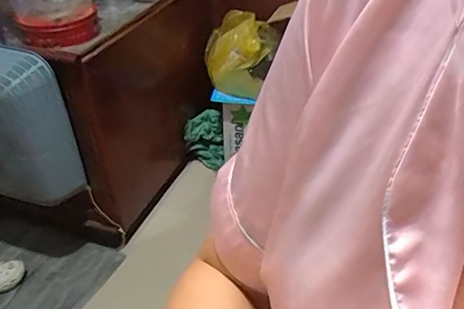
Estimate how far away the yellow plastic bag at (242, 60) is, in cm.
172.9
